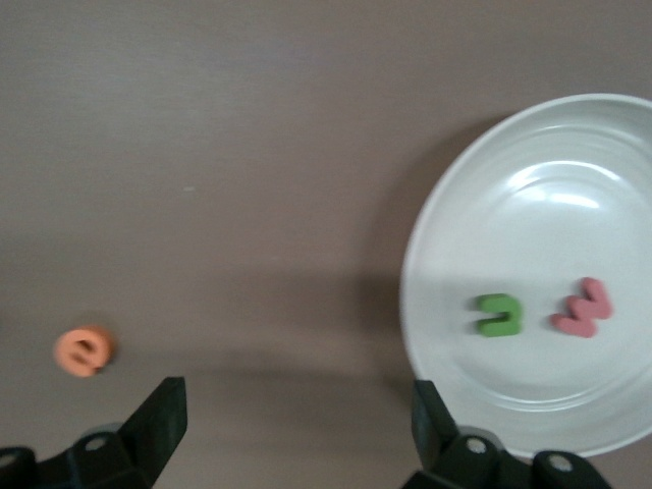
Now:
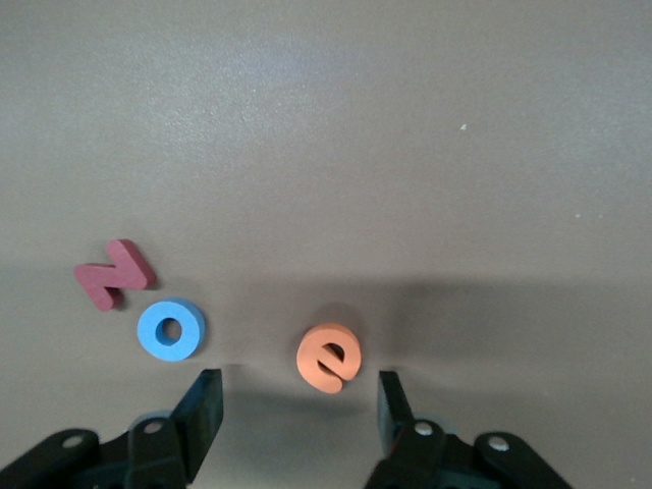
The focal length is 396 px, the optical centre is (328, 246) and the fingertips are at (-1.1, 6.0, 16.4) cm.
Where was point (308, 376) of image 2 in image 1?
[63, 366]
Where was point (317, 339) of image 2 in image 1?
[69, 338]
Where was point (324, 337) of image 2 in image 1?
[75, 337]
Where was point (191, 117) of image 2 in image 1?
out of view
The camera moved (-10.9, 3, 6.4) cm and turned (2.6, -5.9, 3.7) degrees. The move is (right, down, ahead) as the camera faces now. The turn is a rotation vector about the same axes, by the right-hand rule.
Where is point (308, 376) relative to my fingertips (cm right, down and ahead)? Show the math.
Same point in image 1: (63, 366)
Lens distortion: small
Without the rotation = (63, 366) rotated by (-2.6, 5.9, -3.7) degrees = (123, 393)
Disparity in x = 123 - 308 = -185 px
Pixels from centre = 123 - 328 = -205 px
Depth = (focal length · move right - pixels from centre · move ahead) / disparity = (396 · (-10.9) - (-205) · 6.4) / (-185) = (-4316.4 - (-1312)) / (-185) = -3004.4 / (-185) = 16.2 cm
Right of the camera = (x - centre x) · depth / focal length = (308 - 328) · 16.2 / 396 = -0.8 cm
Down from the camera = (y - centre y) · depth / focal length = (376 - 246) · 16.2 / 396 = 5.3 cm
From the fingertips = (right, down, depth) - fingertips = (-0.8, 5.3, 16.2) - (-1.1, 6.0, 16.4) = (0.3, -0.7, -0.2) cm
Would the fingertips close on that exact spot? yes
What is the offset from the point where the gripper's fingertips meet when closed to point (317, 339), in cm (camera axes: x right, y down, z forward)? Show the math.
Same point in image 1: (69, 338)
Lens distortion: small
Without the rotation = (69, 338) rotated by (-2.6, 5.9, -3.7) degrees = (128, 366)
Disparity in x = 128 - 317 = -189 px
Pixels from centre = 128 - 328 = -200 px
Depth = (focal length · move right - pixels from centre · move ahead) / disparity = (396 · (-10.9) - (-200) · 6.4) / (-189) = (-4316.4 - (-1280)) / (-189) = -3036.4 / (-189) = 16.1 cm
Right of the camera = (x - centre x) · depth / focal length = (317 - 328) · 16.1 / 396 = -0.4 cm
Down from the camera = (y - centre y) · depth / focal length = (339 - 246) · 16.1 / 396 = 3.8 cm
From the fingertips = (right, down, depth) - fingertips = (-0.4, 3.8, 16.1) - (-1.1, 6.0, 16.4) = (0.7, -2.2, -0.3) cm
Would the fingertips close on that exact spot? no
